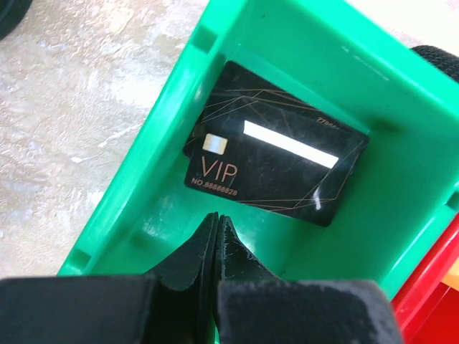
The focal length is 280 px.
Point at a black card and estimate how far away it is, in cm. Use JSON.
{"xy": [262, 150], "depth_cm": 14.8}
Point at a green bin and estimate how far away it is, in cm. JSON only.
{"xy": [319, 50], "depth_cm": 11.1}
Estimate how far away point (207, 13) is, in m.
0.09
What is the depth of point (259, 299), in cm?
3.1
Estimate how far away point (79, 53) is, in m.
0.16
